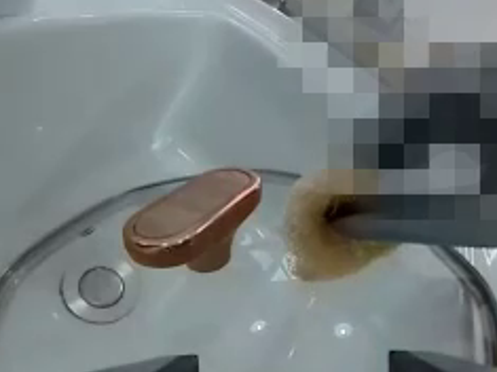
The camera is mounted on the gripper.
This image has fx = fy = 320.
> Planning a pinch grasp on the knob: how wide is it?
roughly 0.045 m
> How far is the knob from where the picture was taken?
roughly 0.126 m
